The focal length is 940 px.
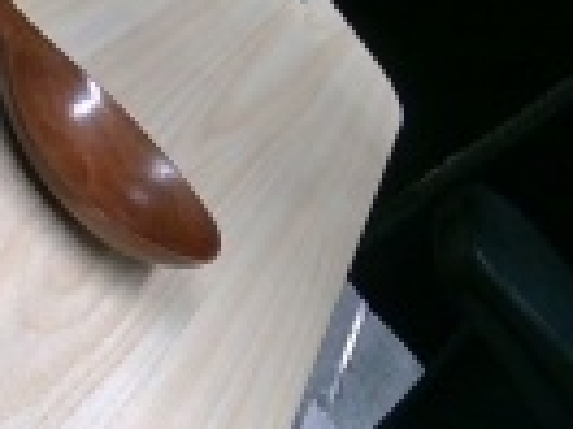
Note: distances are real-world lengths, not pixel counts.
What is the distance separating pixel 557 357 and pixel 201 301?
0.180m

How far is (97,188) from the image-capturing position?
200mm

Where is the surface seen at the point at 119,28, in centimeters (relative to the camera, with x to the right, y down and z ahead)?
(-4.9, -5.4, 27.1)

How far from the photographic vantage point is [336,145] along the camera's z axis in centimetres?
36.4

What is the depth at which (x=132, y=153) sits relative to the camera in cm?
21.3

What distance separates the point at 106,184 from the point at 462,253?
0.198 meters

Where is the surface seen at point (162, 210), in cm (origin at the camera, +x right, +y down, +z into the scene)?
(-2.8, -0.1, 21.0)

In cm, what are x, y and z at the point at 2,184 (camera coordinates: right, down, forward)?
(-6.0, -0.7, 19.3)

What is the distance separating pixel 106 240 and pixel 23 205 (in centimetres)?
2.0

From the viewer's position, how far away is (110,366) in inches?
7.57

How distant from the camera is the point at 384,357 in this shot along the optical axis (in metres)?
1.638

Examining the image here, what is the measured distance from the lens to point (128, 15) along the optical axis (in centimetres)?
28.0

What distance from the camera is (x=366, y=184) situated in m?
0.366

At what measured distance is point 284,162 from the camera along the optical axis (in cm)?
31.5

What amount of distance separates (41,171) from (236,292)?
0.232 ft

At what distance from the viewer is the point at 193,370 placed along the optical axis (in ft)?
0.704

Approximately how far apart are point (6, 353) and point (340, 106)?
0.241 meters

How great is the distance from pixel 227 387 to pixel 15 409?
68 mm
